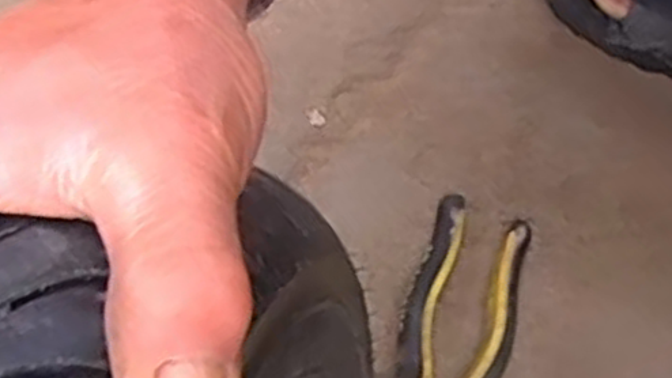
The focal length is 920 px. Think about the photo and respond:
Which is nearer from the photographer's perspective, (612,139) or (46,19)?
(46,19)

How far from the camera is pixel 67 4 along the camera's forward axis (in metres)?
0.194

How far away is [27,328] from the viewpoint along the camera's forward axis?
0.159 metres

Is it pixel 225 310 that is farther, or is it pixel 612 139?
pixel 612 139

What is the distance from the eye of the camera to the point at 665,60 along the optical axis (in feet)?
1.925

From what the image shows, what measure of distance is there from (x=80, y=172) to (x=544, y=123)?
0.426 m

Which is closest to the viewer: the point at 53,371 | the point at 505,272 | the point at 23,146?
the point at 53,371

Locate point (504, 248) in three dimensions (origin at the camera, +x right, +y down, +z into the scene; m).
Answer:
(0.088, 0.031, 0.520)

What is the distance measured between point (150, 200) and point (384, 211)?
0.370 meters

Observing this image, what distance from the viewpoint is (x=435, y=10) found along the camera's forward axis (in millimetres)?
577

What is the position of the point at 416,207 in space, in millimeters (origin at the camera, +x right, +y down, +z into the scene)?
(44, 10, 535)

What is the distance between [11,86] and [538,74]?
1.443ft

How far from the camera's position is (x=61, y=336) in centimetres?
16.0

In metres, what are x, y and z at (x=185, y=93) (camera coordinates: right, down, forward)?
(-0.029, -0.019, 0.179)

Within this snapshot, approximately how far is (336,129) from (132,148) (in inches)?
14.79

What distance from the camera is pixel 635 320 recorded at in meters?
0.536

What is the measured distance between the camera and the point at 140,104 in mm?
176

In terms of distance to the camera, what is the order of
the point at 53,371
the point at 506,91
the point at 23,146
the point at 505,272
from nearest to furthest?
the point at 53,371 < the point at 23,146 < the point at 505,272 < the point at 506,91

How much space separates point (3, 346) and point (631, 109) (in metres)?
0.491

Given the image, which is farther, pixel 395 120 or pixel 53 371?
pixel 395 120

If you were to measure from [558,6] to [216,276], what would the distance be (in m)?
0.470

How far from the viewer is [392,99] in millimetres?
557

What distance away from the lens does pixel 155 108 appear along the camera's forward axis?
0.575ft
